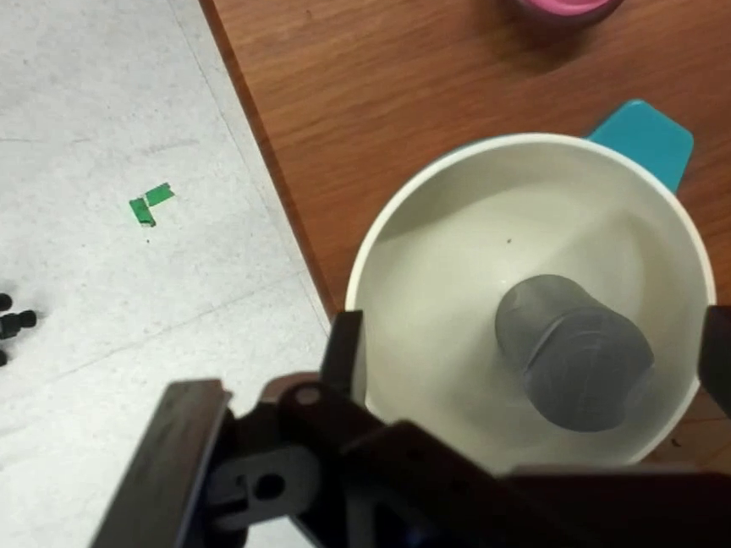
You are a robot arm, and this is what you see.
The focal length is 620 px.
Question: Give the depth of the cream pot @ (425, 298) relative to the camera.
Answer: 255 mm

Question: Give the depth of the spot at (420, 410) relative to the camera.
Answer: 246 mm

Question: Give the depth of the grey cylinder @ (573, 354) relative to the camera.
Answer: 195 mm

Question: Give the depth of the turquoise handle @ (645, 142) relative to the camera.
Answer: 192 mm

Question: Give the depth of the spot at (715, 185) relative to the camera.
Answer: 248 mm

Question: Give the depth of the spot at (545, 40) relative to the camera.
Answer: 242 mm

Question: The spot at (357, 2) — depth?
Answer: 245 mm

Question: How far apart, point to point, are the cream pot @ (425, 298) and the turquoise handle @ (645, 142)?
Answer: 105 mm

